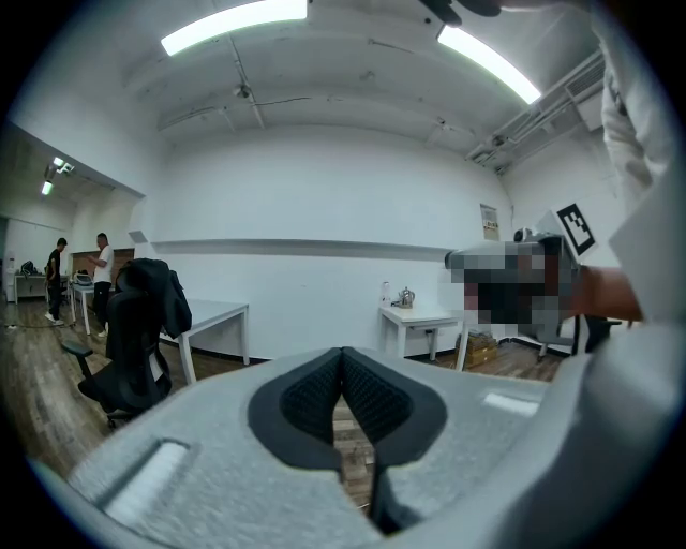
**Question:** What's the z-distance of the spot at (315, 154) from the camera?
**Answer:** 1.71 m

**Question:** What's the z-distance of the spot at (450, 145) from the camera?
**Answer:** 1.85 m

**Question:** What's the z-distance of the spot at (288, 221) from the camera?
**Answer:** 1.66 m

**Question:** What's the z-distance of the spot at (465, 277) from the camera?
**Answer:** 0.15 m

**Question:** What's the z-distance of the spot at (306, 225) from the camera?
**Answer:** 1.68 m

